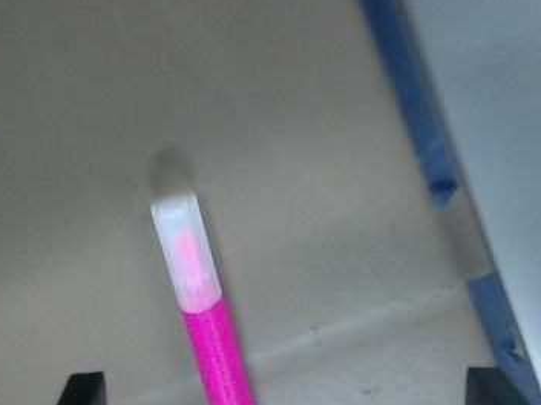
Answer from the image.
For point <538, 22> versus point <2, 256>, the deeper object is point <2, 256>.
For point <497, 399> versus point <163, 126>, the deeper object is point <163, 126>.
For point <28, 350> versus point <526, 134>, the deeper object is point <28, 350>.
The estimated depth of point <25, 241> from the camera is 24.2 cm.
